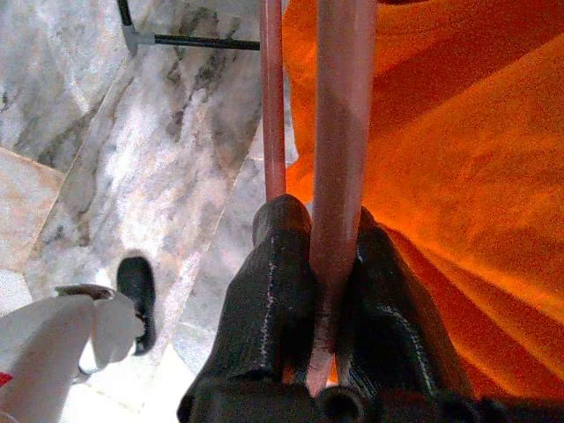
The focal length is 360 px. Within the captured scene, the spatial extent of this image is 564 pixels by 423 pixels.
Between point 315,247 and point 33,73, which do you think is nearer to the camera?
point 315,247

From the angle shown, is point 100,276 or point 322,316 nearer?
point 322,316

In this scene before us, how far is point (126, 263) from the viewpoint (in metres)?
0.675

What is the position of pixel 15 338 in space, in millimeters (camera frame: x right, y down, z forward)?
(-219, 106, 288)

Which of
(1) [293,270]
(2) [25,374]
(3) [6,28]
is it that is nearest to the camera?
(1) [293,270]

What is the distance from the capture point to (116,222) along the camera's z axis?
67.7 cm

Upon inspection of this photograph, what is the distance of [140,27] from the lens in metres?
0.701

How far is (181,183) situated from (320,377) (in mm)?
663

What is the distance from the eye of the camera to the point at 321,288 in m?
0.067

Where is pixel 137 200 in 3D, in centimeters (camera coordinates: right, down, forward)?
(-28.3, -1.4, 68.6)

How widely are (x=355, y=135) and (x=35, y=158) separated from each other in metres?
0.770

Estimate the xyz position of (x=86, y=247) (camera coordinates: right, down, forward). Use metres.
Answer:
(-0.373, 0.074, 0.667)

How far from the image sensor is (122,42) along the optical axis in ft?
2.280

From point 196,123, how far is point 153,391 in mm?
528

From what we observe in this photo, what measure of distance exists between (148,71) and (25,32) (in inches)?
8.97

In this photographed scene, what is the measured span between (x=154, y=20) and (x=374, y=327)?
0.802m

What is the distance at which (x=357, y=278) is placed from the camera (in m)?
0.065

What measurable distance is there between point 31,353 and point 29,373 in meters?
0.018

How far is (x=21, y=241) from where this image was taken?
0.649 m

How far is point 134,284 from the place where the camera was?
667mm

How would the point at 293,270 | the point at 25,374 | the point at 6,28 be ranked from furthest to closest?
the point at 6,28 → the point at 25,374 → the point at 293,270

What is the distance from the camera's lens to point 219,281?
70.8 cm

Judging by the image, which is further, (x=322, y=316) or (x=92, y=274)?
(x=92, y=274)
